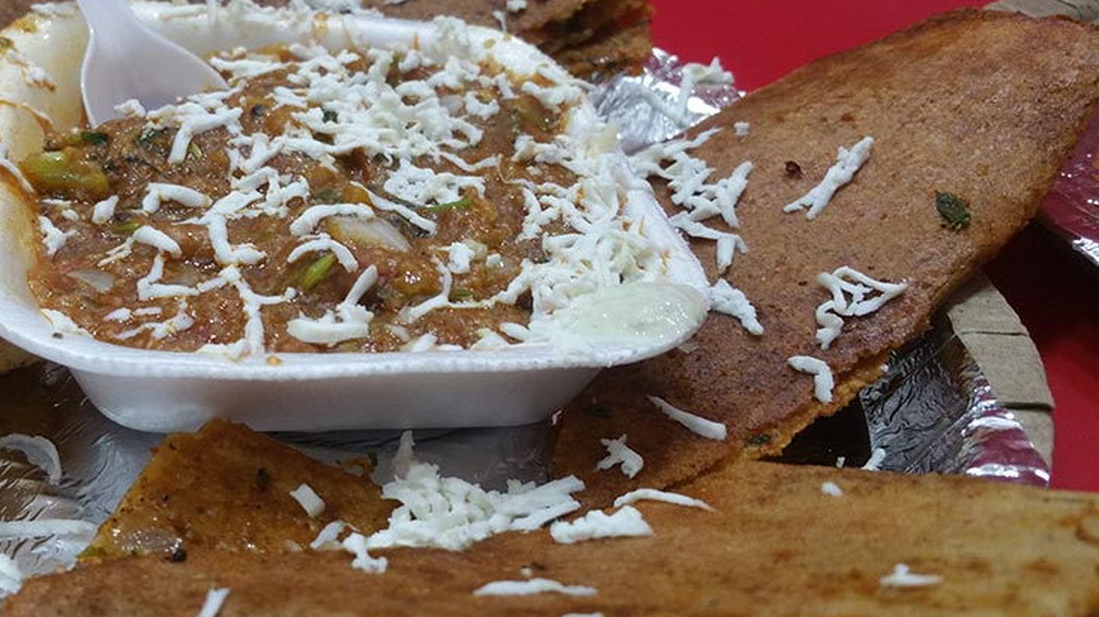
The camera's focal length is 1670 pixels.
The triangular dosa slice near 873,227 appears at a camera distance of 255 millimetres.
The square foam bowl near 273,380 lies at roughly 215 millimetres from the camera.
The point at 736,176 lies at roughly 268 millimetres from the camera.
From where the picture was taken, the point at 252,51 is about 290 millimetres away.
The z-distance from the camera to the point at 18,517 is 233 millimetres.
